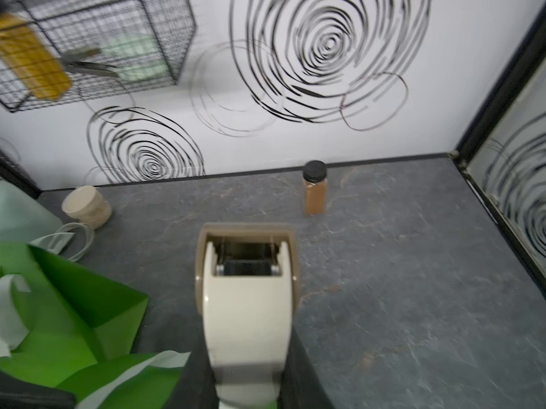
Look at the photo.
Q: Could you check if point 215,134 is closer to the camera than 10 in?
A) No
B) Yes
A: A
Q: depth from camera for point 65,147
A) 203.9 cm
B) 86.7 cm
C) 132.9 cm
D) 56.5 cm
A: D
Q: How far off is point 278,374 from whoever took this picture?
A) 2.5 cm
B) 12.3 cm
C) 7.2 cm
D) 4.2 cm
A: C
